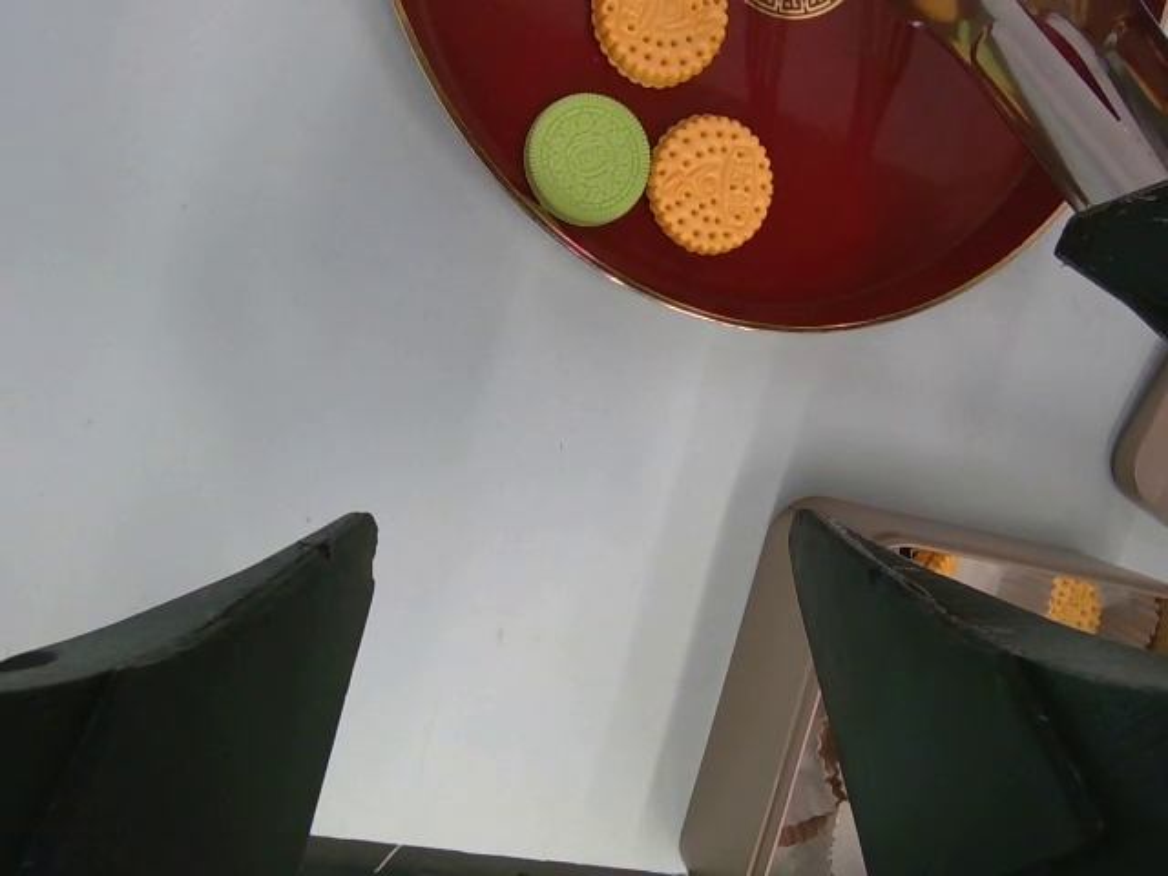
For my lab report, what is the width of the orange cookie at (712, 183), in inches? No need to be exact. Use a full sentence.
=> The real-world width of the orange cookie at (712, 183) is close to 2 in.
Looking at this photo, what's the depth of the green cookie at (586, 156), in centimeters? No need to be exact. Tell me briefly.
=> The green cookie at (586, 156) sits 25 cm from the camera.
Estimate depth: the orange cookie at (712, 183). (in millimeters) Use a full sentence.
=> The estimated depth of the orange cookie at (712, 183) from the camera is 256 mm.
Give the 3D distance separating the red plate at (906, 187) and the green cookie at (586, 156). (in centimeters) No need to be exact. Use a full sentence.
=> The direct distance between the red plate at (906, 187) and the green cookie at (586, 156) works out to 13 cm.
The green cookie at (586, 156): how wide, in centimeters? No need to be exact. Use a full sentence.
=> A grasp on the green cookie at (586, 156) requires a jaw opening of about 4 cm.
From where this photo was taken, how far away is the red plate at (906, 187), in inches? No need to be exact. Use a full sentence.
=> The red plate at (906, 187) has a depth from the camera of 11 in.
